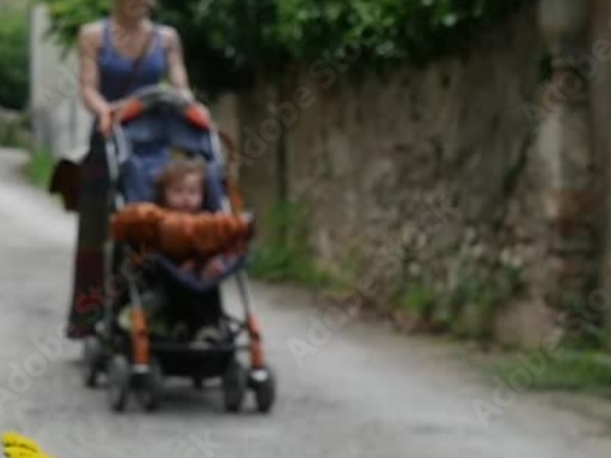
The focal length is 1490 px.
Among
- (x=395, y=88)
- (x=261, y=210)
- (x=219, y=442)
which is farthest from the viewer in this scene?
(x=261, y=210)

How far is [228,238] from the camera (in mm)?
5610

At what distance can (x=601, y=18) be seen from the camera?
22.7ft

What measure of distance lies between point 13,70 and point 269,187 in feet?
93.6

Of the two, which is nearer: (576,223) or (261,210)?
(576,223)

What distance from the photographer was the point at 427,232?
28.2 ft

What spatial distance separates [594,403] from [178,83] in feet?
7.16

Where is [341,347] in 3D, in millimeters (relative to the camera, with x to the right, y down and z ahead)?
(189, 622, 7838)

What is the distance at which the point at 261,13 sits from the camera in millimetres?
10813

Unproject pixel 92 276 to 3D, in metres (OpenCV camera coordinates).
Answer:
(-0.92, 0.20, 6.40)

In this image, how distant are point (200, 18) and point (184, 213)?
20.4ft

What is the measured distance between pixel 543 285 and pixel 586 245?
11.2 inches

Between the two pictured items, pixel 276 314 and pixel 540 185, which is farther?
pixel 276 314

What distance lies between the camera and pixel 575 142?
7.04 meters

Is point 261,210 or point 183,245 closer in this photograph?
point 183,245

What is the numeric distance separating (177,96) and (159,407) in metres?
1.26

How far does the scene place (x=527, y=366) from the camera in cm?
688

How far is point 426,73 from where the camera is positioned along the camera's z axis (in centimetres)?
862

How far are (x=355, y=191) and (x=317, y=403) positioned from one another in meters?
4.05

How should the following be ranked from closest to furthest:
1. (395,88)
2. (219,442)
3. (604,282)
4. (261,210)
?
1. (219,442)
2. (604,282)
3. (395,88)
4. (261,210)

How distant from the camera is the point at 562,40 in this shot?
7055 millimetres

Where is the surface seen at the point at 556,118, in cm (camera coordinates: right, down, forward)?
(117, -51, 706)

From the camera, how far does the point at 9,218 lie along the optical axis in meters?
16.6
